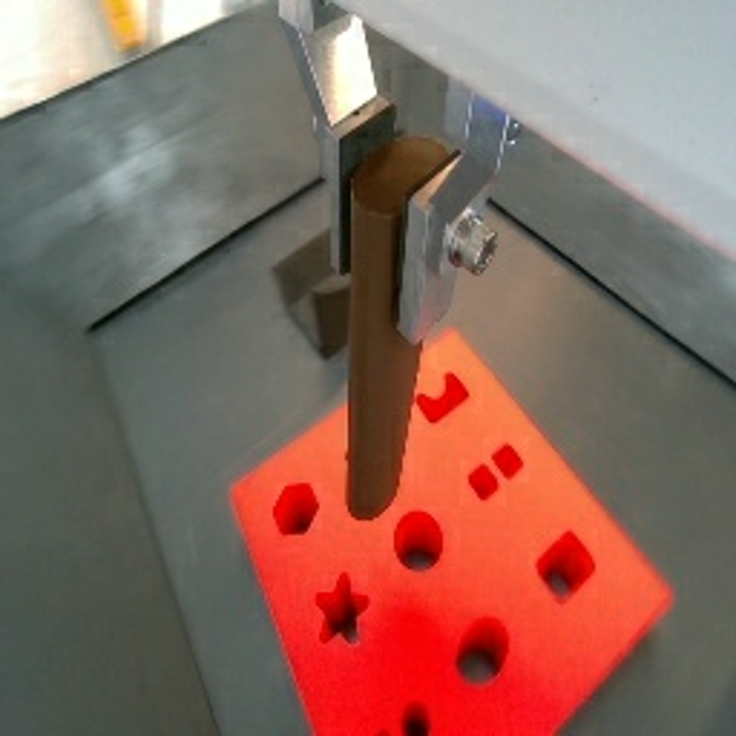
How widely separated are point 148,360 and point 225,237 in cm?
16.9

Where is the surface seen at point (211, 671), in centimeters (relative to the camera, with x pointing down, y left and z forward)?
(17.3, 11.4, 34.3)

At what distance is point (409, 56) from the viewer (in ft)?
2.35

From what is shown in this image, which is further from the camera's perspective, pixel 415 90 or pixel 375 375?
pixel 415 90

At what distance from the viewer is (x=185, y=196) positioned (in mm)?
592

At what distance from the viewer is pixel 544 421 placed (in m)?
0.42

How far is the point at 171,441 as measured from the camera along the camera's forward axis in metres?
0.46

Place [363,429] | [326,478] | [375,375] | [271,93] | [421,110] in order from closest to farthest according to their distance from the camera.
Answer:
1. [375,375]
2. [363,429]
3. [326,478]
4. [271,93]
5. [421,110]

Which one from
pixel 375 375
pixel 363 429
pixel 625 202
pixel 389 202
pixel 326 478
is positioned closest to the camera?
pixel 389 202

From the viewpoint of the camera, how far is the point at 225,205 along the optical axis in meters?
0.61

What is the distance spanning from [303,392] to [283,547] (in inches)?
6.33

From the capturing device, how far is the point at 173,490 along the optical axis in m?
0.43

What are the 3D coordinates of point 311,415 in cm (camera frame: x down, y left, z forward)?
(3.4, 4.8, 45.6)

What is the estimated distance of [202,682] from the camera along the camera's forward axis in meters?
0.34

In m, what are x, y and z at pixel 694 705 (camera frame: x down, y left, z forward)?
(0.169, -0.226, 0.301)

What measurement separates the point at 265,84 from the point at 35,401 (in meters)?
0.43

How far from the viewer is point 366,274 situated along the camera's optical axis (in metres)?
0.13

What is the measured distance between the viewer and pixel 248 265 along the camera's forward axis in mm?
587

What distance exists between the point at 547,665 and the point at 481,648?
0.157 feet

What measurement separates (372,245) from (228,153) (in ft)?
1.84

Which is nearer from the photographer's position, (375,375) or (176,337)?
(375,375)

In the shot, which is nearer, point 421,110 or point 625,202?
point 625,202

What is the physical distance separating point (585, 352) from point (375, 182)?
40.9 centimetres
